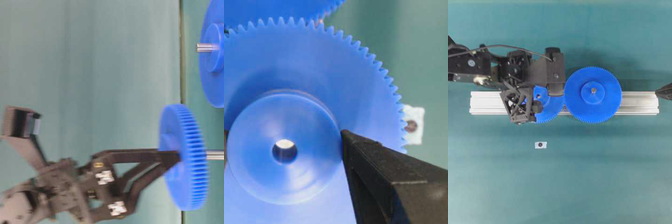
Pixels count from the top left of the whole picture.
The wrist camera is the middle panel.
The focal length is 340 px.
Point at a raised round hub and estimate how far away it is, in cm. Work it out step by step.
Position in the image: (310, 177)
Edges: (227, 148), (340, 148)
Apparent span = 340 - 227 = 113 px
Physical span ~ 5.3 cm
Distance from the camera = focal length * physical span / apparent span = 340 * 5.3 / 113 = 15.9 cm
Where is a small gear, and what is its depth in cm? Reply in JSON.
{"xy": [257, 75], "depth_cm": 16.7}
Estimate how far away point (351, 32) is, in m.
0.28
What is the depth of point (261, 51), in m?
0.16
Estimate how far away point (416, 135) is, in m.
0.29
